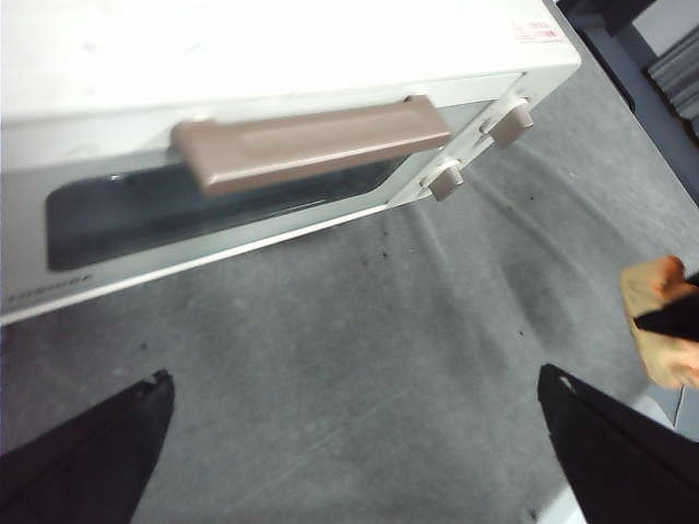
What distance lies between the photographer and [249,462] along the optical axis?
32.6cm

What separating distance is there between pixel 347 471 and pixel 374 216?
224mm

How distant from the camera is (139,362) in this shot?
1.050ft

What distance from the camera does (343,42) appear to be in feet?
0.73

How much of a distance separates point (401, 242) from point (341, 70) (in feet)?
0.88

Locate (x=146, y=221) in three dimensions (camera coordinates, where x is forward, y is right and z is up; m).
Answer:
(0.247, -0.104, 0.021)

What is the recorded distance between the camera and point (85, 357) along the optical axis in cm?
30.7

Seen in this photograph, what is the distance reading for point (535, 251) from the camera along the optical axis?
562 mm

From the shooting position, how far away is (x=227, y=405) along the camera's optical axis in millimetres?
334

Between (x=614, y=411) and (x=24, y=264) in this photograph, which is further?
(x=24, y=264)

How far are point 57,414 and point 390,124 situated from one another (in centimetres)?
24.9

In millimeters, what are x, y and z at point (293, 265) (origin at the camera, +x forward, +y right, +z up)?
(402, -52, -3)

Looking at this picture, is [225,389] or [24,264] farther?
[225,389]

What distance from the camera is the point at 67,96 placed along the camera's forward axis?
15.0 centimetres

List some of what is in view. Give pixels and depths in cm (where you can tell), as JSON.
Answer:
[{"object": "bread", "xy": [658, 361]}, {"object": "handle", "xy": [311, 143], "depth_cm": 20.5}, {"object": "oven", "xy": [274, 66], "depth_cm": 19.6}]

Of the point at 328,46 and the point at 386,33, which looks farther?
the point at 386,33

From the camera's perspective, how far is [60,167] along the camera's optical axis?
0.17 meters

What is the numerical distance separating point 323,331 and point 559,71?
0.25 metres
